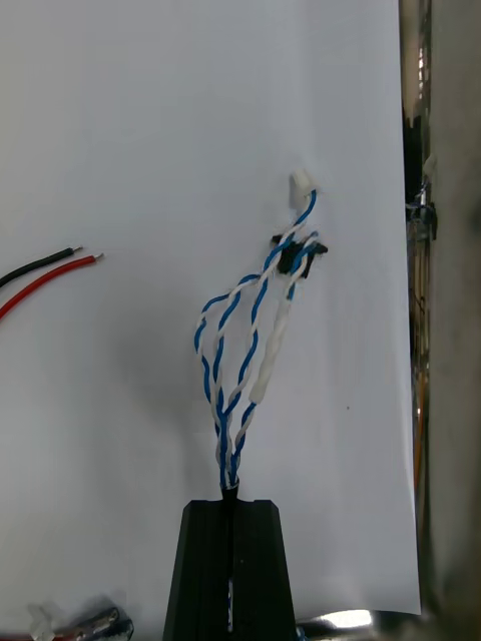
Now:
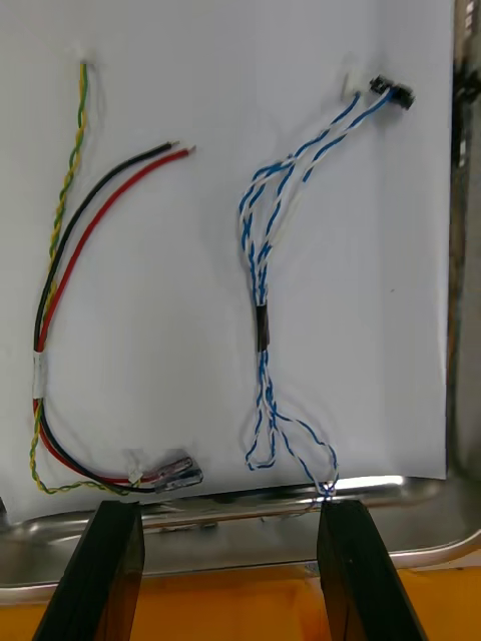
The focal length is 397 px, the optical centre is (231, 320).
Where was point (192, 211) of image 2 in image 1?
[104, 329]
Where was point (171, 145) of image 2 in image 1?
[73, 251]
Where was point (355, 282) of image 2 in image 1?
[307, 404]
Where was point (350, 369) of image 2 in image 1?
[305, 498]
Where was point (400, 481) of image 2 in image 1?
[369, 620]
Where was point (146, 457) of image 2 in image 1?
[60, 610]
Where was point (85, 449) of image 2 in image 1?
out of view
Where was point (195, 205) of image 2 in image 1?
[107, 322]
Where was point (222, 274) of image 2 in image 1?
[146, 400]
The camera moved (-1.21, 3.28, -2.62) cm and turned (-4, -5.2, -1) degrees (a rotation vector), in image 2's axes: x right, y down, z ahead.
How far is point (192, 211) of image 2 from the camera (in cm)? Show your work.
In image 1: (104, 329)
Lens distortion: small
Without the rotation = (104, 329) rotated by (4, 5.2, 1) degrees = (143, 300)
Parallax in y = 300 - 211 = 89 px
Pixels from centre = 300 - 320 = -20 px
Depth = (focal length · move down - pixels from centre · move ahead) / parallax = (397 · 3.28 - (-20) · (-2.62)) / 89 = (1302.16 - 52.4) / 89 = 1249.76 / 89 = 14.0 cm
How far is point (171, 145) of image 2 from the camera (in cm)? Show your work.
In image 1: (73, 251)
Lens distortion: small
Without the rotation = (73, 251) rotated by (4, 5.2, 1) degrees = (113, 222)
Parallax in y = 222 - 145 = 77 px
Pixels from centre = 222 - 320 = -98 px
Depth = (focal length · move down - pixels from centre · move ahead) / parallax = (397 · 3.28 - (-98) · (-2.62)) / 77 = (1302.16 - 256.76) / 77 = 1045.4 / 77 = 13.6 cm
